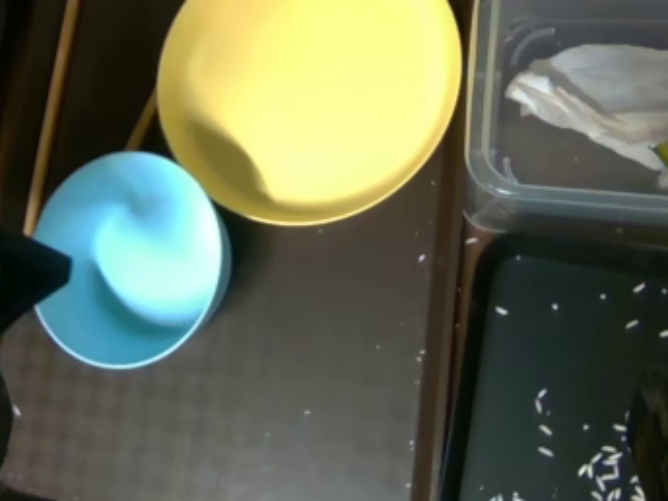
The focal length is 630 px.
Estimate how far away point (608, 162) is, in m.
0.338
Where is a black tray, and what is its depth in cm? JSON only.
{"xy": [263, 439], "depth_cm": 35.8}
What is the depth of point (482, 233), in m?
0.351
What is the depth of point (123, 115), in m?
0.420
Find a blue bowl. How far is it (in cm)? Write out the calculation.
Position in the image: (129, 218)
Edges: (130, 152), (136, 365)
Span in pixels = √((136 - 130)² + (365 - 152)²) = 213 px
Physical span ≈ 12.1 cm
Depth = focal length × physical span / span in pixels = 630 × 12.1 / 213 = 35.8 cm
